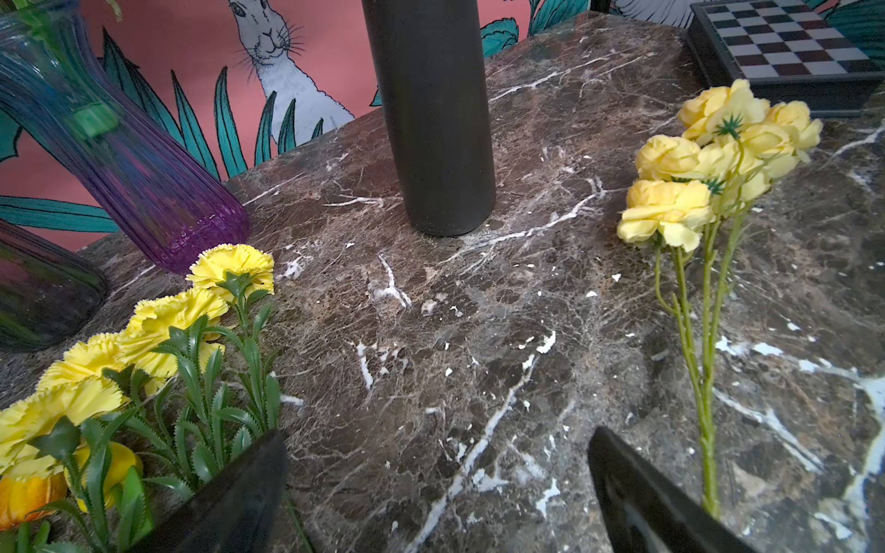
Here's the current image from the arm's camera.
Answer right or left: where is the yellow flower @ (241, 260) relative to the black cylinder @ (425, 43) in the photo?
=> left
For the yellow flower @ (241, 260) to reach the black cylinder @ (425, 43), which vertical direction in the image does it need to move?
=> up
